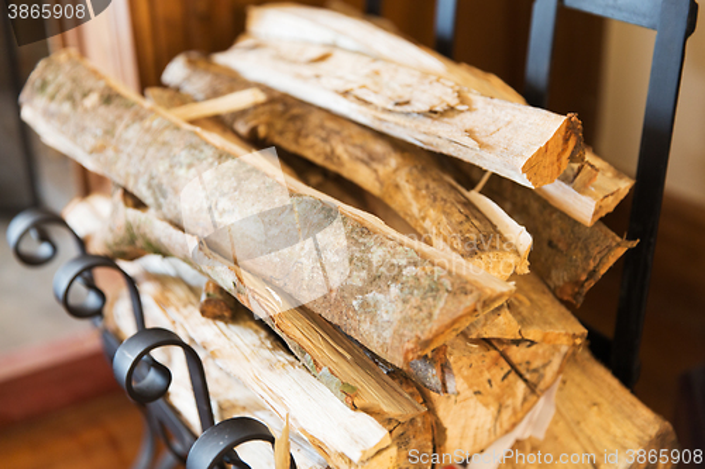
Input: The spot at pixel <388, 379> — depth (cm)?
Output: 52.6 cm.
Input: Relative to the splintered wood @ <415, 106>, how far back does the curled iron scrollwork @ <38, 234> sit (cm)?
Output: 10.9 cm.
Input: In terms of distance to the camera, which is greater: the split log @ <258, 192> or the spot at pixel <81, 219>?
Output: The spot at pixel <81, 219>.
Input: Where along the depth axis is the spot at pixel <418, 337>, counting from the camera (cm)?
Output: 46.3 cm.
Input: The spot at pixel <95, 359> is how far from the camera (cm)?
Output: 88.9 cm.
